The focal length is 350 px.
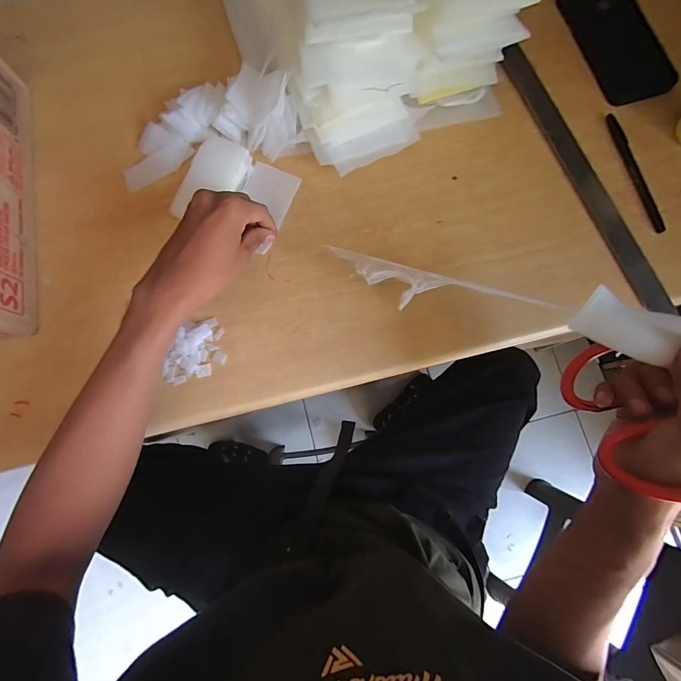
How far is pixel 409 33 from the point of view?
0.338 meters

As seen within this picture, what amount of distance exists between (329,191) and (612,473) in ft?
1.196

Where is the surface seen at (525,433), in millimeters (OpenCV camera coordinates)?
(556, 284, 1072)

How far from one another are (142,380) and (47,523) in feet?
0.394

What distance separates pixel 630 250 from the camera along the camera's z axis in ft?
1.274

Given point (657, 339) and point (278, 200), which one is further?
point (278, 200)

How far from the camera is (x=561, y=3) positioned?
17.68 inches

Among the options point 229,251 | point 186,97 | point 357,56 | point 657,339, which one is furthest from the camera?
point 186,97

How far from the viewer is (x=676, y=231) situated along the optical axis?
0.387 meters

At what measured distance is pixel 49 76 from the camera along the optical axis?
1.366 feet

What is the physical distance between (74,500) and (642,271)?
1.864 ft

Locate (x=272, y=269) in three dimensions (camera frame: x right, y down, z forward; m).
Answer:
(-0.074, -0.076, 0.381)

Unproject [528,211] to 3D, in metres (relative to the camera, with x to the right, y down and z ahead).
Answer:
(0.203, -0.139, 0.397)

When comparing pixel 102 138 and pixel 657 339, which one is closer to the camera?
pixel 657 339

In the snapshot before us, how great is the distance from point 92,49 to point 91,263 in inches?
11.02

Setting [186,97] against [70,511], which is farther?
[186,97]

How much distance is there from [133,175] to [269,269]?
0.623ft

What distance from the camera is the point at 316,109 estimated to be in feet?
1.201

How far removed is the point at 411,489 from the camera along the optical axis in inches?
19.60

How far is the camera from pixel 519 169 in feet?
1.340

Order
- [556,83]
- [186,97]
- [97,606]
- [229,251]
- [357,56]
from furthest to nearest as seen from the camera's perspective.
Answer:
[97,606] > [556,83] > [186,97] > [357,56] > [229,251]

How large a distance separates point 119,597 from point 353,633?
1.101 meters

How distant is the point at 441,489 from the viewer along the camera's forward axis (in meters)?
0.499
